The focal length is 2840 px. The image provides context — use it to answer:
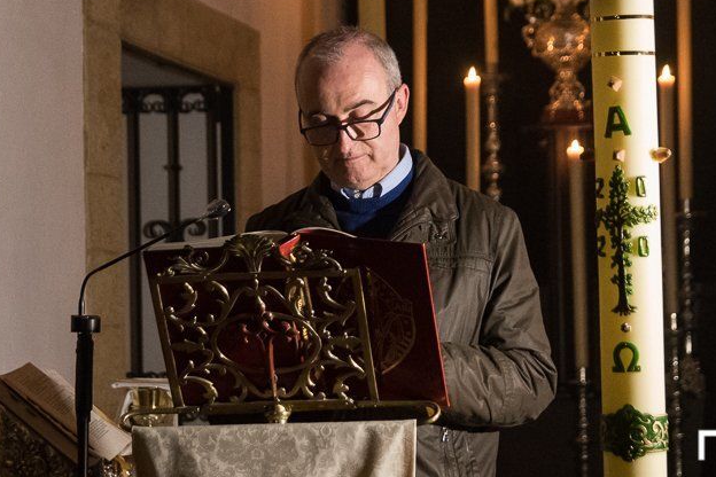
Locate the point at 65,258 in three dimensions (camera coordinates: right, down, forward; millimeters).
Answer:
(-710, 49, 6906)

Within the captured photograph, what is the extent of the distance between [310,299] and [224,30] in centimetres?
619

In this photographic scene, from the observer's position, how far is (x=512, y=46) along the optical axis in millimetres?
10803

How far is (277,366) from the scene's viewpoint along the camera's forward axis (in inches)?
121

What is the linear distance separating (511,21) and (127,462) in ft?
21.9

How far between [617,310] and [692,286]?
7.68 m

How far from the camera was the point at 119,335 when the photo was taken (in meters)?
7.44

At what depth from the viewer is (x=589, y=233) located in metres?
9.85

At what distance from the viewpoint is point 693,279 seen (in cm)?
1012

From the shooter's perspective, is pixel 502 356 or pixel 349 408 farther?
pixel 502 356

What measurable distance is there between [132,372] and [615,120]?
6900 mm

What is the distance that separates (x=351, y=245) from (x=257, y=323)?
13 cm

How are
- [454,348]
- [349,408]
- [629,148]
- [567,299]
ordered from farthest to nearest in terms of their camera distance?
1. [567,299]
2. [454,348]
3. [349,408]
4. [629,148]

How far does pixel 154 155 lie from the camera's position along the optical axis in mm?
10880

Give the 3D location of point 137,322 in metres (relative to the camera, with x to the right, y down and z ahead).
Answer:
(-0.76, 0.29, 9.74)

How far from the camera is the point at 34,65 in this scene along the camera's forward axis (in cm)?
662

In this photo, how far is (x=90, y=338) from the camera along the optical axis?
367cm

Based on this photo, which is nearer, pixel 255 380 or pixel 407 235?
pixel 255 380

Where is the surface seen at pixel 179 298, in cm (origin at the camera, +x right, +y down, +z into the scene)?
(-19, 6, 306)

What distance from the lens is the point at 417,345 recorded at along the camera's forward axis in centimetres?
301

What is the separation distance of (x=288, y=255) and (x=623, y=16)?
0.71m

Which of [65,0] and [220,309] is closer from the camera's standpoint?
[220,309]

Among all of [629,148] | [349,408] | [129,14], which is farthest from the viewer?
[129,14]
